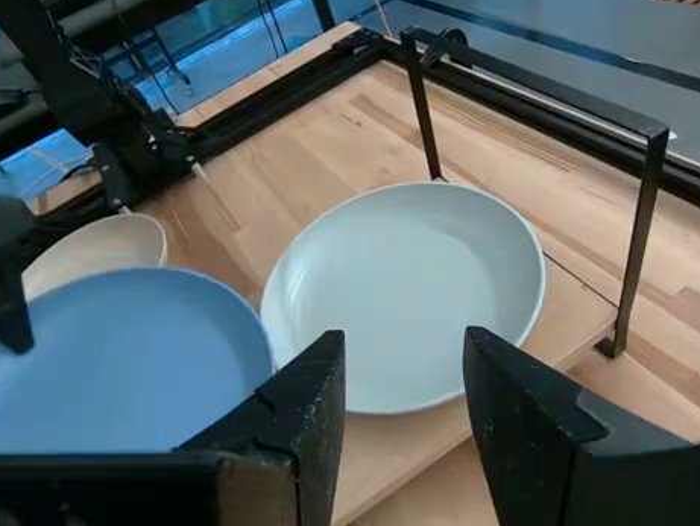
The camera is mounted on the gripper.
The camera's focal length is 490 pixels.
1. What depth does the camera see the spot at (x=249, y=64) at?
(A) 311cm (B) 542cm
A
2. How far off is the spot at (x=280, y=31) from whoever took this picture?
(A) 73cm (B) 197cm (C) 120cm (D) 324cm
D
3. closer one? the spot at (x=591, y=101) / the spot at (x=230, y=209)
(A) the spot at (x=591, y=101) (B) the spot at (x=230, y=209)
A
